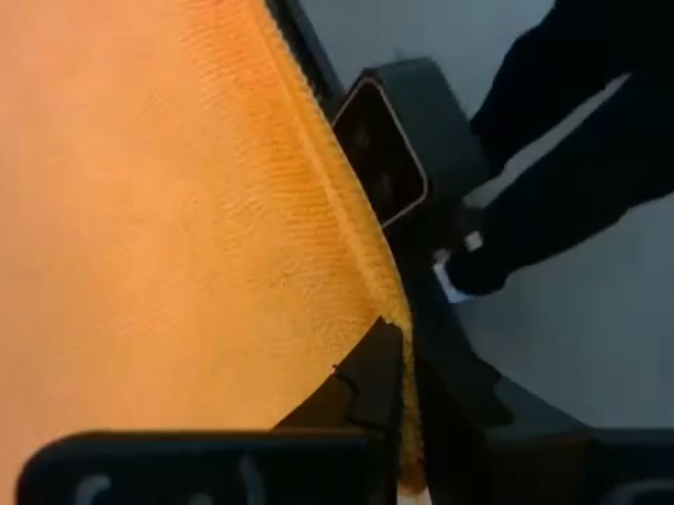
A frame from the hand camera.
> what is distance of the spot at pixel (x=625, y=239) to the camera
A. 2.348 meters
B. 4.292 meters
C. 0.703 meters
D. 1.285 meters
D
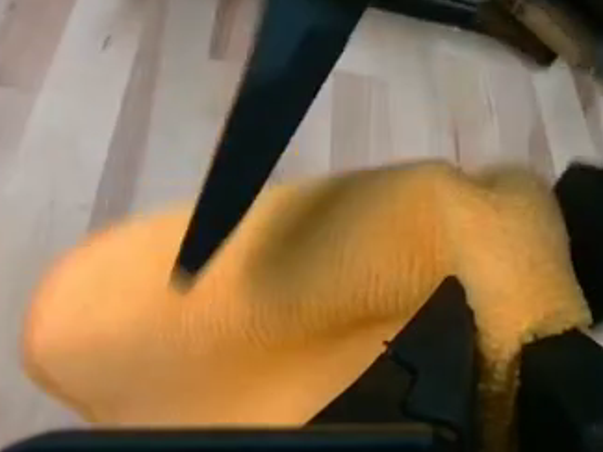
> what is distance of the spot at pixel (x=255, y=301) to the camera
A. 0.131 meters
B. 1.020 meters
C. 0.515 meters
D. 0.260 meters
A
